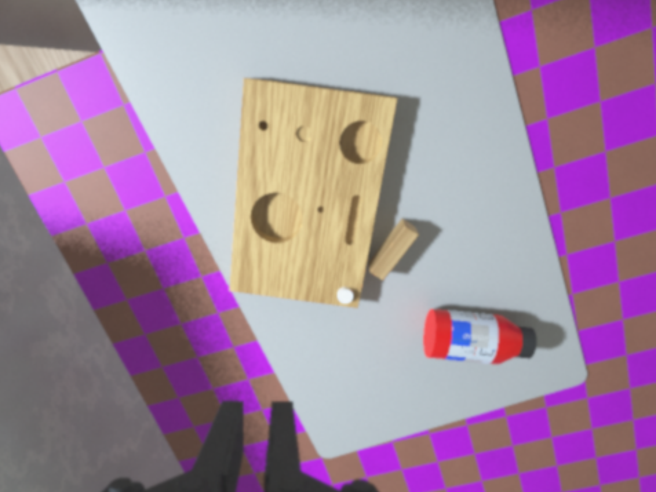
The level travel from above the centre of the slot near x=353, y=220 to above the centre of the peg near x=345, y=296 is 7 cm.
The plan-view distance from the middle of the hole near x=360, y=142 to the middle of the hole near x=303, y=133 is 5 cm.
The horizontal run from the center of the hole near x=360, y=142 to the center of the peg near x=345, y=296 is 14 cm.
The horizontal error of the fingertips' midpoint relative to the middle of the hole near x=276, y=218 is 3 cm.
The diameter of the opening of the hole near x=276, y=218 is 5 cm.
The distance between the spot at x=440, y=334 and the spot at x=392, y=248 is 9 cm.
